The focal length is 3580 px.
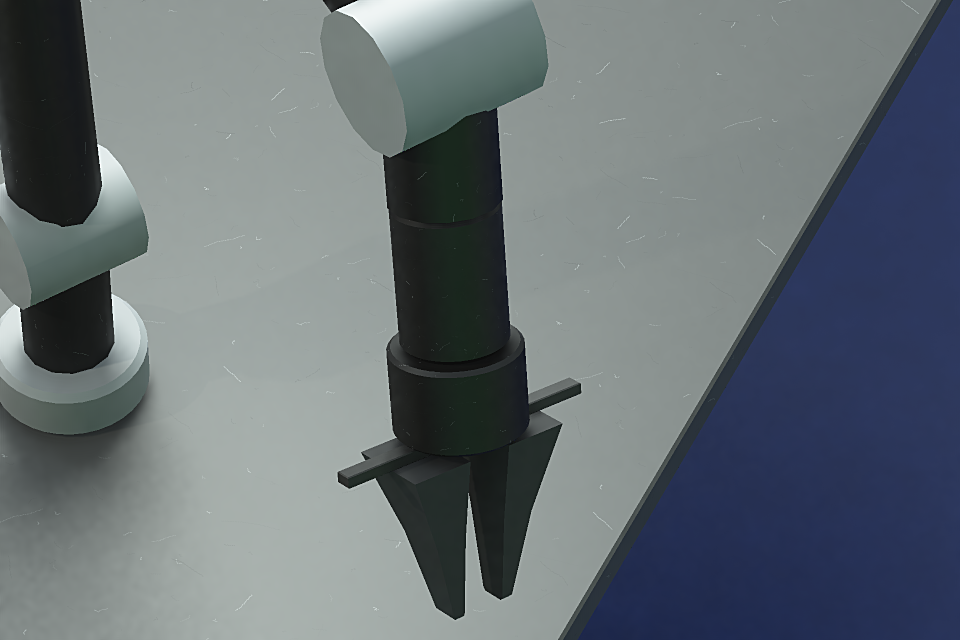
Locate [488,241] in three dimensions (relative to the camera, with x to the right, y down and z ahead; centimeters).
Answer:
(0.4, -3.5, 157.9)

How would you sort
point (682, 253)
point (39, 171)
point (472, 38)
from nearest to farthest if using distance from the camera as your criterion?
point (472, 38) < point (39, 171) < point (682, 253)

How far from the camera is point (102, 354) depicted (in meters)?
2.026

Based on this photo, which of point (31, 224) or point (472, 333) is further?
point (31, 224)

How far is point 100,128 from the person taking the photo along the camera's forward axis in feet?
7.223

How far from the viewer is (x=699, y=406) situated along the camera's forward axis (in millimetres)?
2068

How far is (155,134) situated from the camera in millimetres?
2199

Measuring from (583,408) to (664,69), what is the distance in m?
0.286

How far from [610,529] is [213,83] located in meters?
0.422

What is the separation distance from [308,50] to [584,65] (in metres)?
0.174

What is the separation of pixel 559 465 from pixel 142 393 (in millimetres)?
242

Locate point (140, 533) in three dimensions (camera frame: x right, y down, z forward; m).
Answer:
(-0.189, 0.119, 1.993)

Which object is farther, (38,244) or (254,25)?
(254,25)

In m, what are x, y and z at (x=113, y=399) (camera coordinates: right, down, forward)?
(-0.207, 0.045, 2.025)

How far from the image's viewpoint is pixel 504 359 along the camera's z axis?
1602mm

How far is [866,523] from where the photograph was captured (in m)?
3.078

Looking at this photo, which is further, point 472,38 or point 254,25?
point 254,25

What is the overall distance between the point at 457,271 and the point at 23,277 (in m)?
0.432

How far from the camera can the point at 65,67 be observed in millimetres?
1863

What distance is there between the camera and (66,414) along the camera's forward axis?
2020mm

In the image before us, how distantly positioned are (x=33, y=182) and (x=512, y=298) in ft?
1.100

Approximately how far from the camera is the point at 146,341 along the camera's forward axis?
6.709 feet

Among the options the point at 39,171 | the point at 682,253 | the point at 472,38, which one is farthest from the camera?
the point at 682,253
